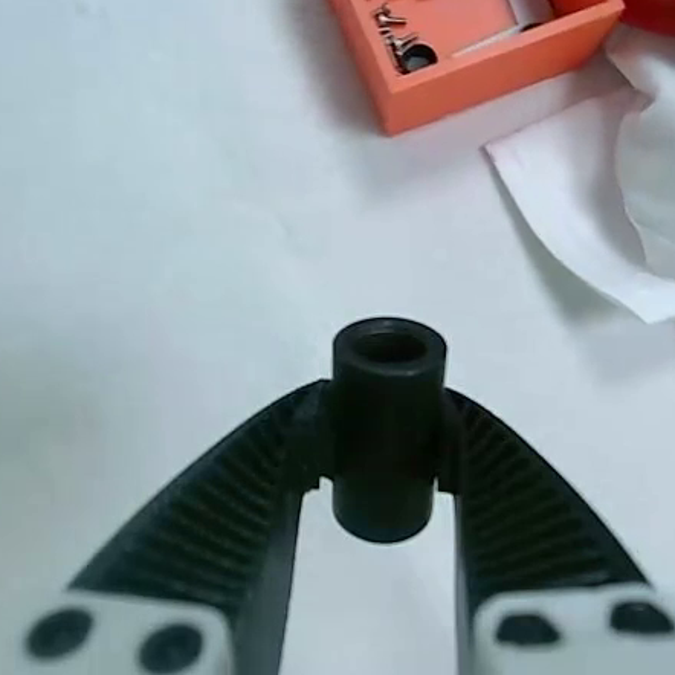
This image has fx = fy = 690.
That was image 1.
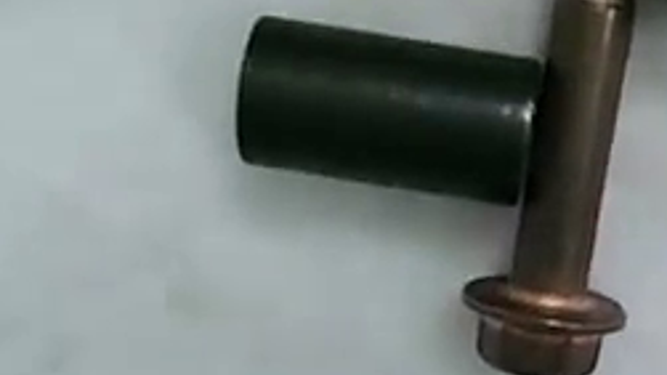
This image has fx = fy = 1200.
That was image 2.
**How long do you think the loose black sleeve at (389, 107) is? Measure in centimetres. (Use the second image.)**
About 3.4 cm, I think.

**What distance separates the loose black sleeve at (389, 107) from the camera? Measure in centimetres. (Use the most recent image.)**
Somewhere near 14.0 cm.

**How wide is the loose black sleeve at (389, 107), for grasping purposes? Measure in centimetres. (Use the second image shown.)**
1.8 cm wide.

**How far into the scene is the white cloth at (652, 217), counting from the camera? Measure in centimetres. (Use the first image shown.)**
28.4 cm or so.

